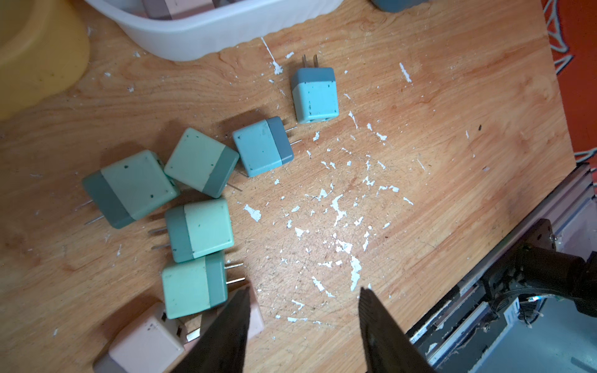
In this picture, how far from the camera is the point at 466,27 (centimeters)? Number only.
31.9

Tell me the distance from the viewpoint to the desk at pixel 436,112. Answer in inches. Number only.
11.7

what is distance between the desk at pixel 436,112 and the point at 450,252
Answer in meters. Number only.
0.191

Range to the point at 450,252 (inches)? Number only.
12.1

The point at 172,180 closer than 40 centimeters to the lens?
Yep.

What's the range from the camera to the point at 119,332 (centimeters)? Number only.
16.4

